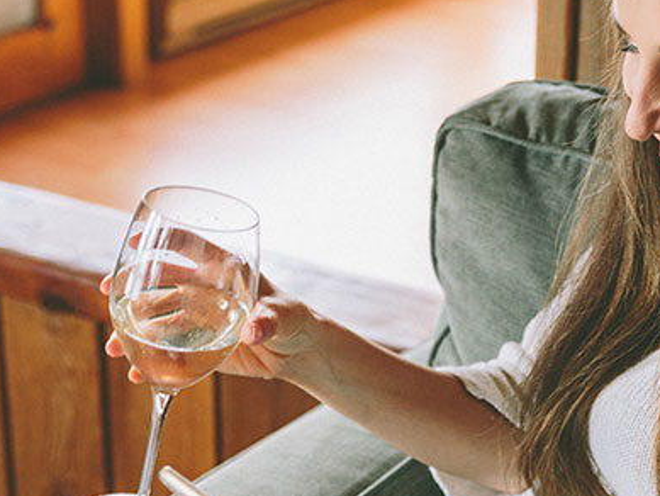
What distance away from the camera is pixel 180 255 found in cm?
103

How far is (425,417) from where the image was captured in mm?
1306

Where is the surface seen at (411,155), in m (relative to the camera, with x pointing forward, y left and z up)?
(3.98, -0.21, 0.24)

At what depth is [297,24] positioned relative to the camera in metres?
5.10

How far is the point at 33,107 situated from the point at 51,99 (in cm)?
9

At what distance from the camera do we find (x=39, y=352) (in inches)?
83.8

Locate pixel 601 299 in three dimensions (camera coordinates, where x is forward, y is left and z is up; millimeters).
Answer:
(1235, -217, -41)

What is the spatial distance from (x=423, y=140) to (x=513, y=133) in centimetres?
263

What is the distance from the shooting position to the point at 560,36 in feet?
5.73

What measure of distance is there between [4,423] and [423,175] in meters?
1.80

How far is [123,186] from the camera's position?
12.2 feet

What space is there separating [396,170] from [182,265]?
9.41ft

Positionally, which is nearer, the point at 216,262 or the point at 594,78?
the point at 216,262

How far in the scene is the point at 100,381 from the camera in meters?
2.11

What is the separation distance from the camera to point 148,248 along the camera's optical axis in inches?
40.7

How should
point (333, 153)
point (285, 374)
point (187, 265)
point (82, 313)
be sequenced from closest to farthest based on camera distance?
point (187, 265)
point (285, 374)
point (82, 313)
point (333, 153)

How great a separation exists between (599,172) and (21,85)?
3194 mm

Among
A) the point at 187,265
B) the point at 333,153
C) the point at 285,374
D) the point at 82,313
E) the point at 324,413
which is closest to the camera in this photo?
the point at 187,265

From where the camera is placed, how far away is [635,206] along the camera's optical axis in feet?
3.95

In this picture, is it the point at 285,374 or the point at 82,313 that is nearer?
the point at 285,374

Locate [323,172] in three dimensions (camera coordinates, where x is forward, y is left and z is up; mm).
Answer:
(3867, 16, 187)

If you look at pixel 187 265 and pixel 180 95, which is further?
pixel 180 95

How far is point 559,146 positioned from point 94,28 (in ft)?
10.6
